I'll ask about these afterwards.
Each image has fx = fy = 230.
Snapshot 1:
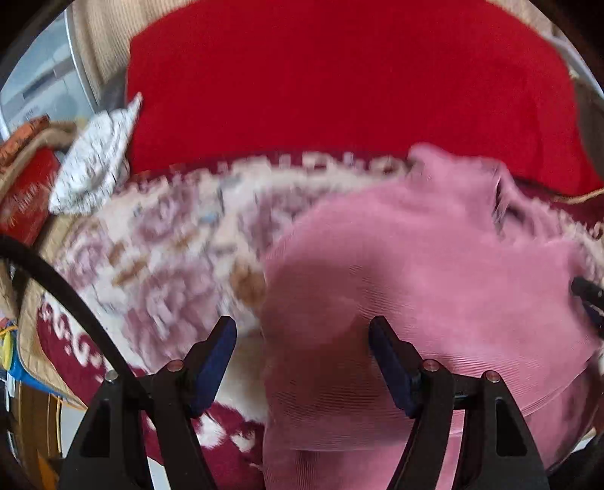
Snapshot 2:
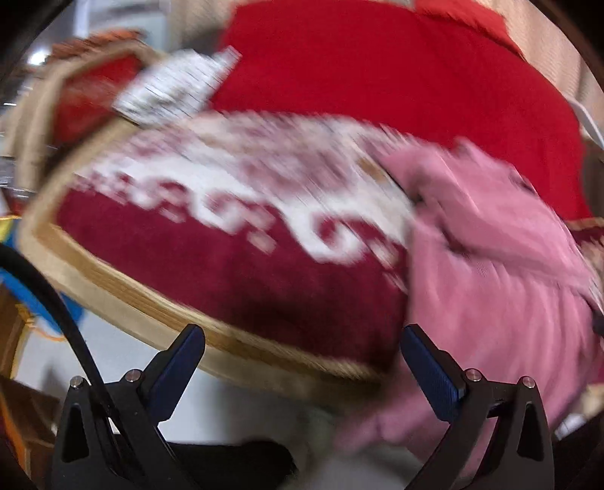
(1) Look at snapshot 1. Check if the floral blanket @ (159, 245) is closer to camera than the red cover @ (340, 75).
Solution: Yes.
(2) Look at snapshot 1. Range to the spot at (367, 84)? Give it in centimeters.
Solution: Approximately 32.0cm.
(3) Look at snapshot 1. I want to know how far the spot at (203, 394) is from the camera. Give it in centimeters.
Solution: Approximately 6.8cm.
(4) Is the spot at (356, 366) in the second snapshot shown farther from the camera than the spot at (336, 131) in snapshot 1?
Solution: No.
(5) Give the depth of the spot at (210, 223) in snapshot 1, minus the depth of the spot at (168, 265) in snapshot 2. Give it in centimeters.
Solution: 7.5cm.
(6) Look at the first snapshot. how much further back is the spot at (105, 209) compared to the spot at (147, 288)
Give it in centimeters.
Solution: Approximately 14.4cm.
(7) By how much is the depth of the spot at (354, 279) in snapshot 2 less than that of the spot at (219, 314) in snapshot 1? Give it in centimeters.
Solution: 2.8cm.
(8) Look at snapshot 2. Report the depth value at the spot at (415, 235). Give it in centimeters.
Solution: Approximately 17.1cm.
